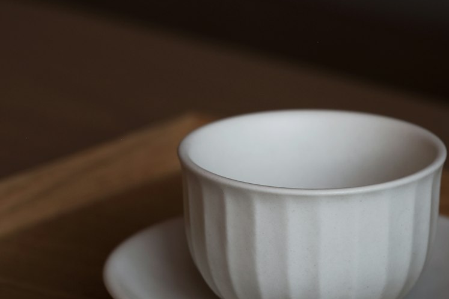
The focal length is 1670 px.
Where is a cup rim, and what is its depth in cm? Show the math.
Location: (311, 191)
Edge pixels: (178, 154), (445, 157)
Span in the image = √((445 - 178)² + (157 - 154)²) = 267 px
Physical span ≈ 9.0 cm
Distance from the camera = focal length · physical span / span in the image = 1670 · 9.0 / 267 = 56.3 cm
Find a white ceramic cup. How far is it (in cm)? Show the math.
Location: (311, 214)
Edge pixels: (184, 217), (437, 211)
Span in the image = √((437 - 184)² + (217 - 211)²) = 253 px
Physical span ≈ 8.7 cm
Distance from the camera = focal length · physical span / span in the image = 1670 · 8.7 / 253 = 57.4 cm
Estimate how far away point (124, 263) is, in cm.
63.7
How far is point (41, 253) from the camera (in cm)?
71.2
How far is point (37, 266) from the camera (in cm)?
69.8
